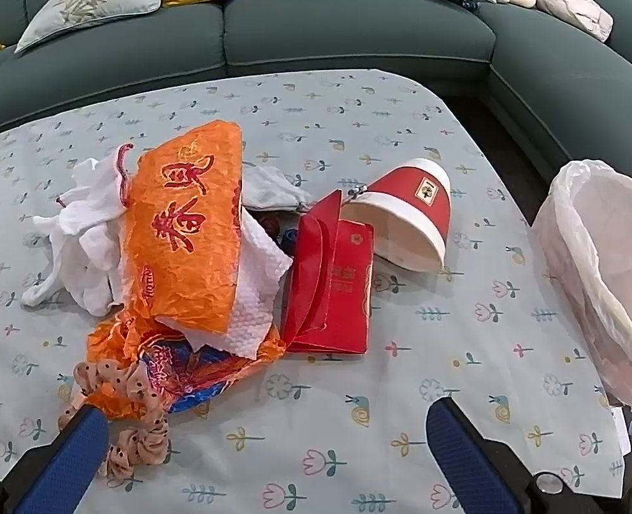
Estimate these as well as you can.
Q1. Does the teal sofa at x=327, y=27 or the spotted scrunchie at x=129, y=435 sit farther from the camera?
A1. teal sofa

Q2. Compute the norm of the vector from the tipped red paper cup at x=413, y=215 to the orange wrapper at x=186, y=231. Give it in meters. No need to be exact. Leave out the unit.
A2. 0.15

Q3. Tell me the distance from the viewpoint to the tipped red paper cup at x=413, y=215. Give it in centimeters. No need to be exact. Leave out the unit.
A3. 26

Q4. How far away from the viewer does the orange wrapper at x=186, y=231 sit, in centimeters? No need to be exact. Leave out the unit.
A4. 22

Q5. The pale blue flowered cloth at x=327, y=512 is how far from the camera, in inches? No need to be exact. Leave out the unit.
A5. 7

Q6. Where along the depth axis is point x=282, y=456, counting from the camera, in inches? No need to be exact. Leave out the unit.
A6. 8

